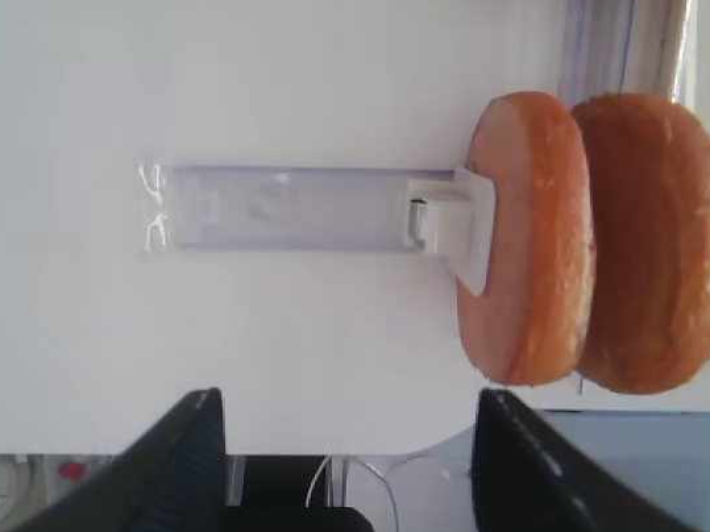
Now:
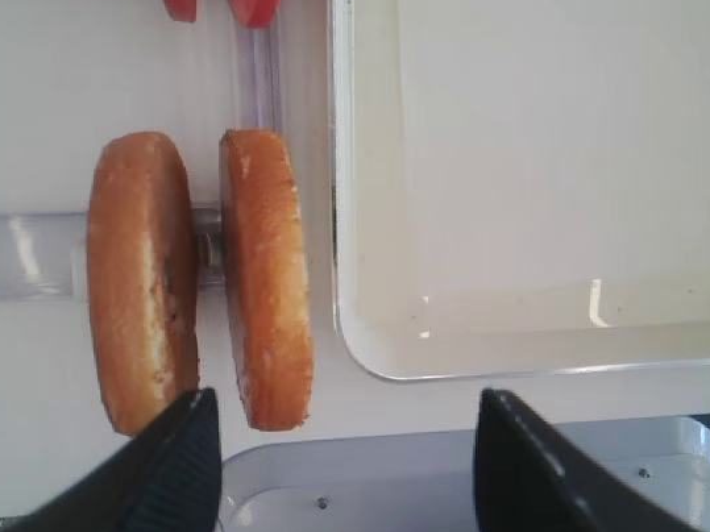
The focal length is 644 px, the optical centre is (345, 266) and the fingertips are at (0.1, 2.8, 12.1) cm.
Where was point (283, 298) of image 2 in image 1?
out of view
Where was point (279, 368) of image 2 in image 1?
[699, 332]
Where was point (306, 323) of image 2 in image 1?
out of view
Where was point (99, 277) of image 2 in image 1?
[546, 230]
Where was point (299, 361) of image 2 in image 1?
out of view
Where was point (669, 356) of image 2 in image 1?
out of view
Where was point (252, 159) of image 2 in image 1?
[671, 123]
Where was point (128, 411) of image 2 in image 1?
[539, 361]
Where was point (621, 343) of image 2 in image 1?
out of view
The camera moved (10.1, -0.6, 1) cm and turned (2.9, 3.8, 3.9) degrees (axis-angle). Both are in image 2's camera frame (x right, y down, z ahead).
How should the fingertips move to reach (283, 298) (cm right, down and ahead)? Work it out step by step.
In image 1: out of view, so can't triangulate
Estimated depth: about 16.4 cm
Right of the camera = (x - centre x) * depth / focal length = (283 - 345) * 16.4 / 644 = -1.6 cm
Down from the camera = (y - centre y) * depth / focal length = (298 - 266) * 16.4 / 644 = 0.8 cm
From the fingertips = (right, down, depth) - fingertips = (-1.6, 0.8, 16.4) - (0.1, 2.8, 12.1) = (-1.7, -2.0, 4.3) cm
Between the fingers? no
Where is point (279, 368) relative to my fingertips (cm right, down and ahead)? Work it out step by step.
In image 1: (699, 332)
Lens distortion: small
Without the rotation = (699, 332) rotated by (-2.9, -3.8, -3.9) degrees = (652, 340)
Disparity in x = 652 - 279 = 373 px
Pixels from centre = 652 - 345 = 307 px
Depth = (focal length * move right - pixels from centre * move ahead) / disparity = (644 * 10.1 - 307 * 1) / 373 = (6504.4 - 307) / 373 = 6197.4 / 373 = 16.6 cm
Right of the camera = (x - centre x) * depth / focal length = (279 - 345) * 16.6 / 644 = -1.7 cm
Down from the camera = (y - centre y) * depth / focal length = (368 - 266) * 16.6 / 644 = 2.6 cm
From the fingertips = (right, down, depth) - fingertips = (-1.7, 2.6, 16.6) - (0.1, 2.8, 12.1) = (-1.8, -0.2, 4.5) cm
Between the fingers? no
